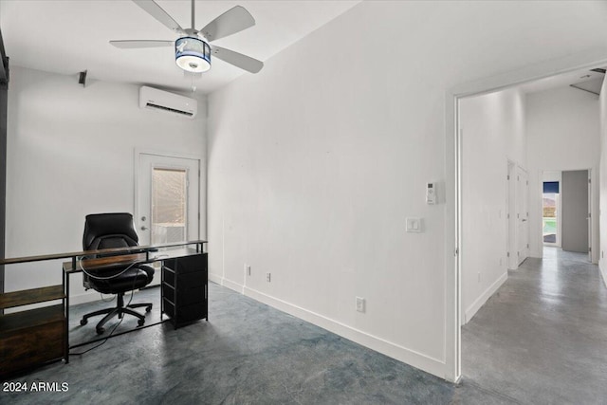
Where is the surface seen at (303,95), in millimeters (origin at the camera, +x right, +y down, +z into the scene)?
(-5, -1177, 3201)

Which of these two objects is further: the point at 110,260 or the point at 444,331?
the point at 110,260

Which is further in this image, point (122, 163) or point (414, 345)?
point (122, 163)

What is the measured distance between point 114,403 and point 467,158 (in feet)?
12.0

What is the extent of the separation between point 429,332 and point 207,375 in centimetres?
168

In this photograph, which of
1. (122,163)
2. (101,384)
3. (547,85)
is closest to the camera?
(101,384)

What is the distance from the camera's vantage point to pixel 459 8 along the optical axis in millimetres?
2059

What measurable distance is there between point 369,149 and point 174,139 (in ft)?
10.8

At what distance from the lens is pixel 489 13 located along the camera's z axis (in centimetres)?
192

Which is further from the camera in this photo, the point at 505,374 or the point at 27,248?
the point at 27,248

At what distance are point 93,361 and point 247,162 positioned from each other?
8.68 ft

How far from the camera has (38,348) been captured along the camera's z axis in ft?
7.14

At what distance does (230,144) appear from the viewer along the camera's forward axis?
171 inches

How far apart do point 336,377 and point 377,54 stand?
2617 millimetres

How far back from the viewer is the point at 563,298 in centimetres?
387

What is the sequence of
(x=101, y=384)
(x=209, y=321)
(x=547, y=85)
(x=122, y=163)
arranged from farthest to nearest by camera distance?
(x=547, y=85) > (x=122, y=163) > (x=209, y=321) > (x=101, y=384)

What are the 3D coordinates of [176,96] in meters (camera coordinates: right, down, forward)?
(-1.89, -1.59, 4.35)

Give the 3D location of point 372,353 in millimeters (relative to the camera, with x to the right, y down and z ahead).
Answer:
(581, 1274, 2461)

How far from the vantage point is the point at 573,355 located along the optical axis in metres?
2.42

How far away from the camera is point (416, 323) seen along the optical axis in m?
2.27

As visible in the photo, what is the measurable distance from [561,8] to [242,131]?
133 inches

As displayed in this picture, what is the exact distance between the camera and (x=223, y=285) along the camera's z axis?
4.44m

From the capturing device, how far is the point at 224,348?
2529 mm
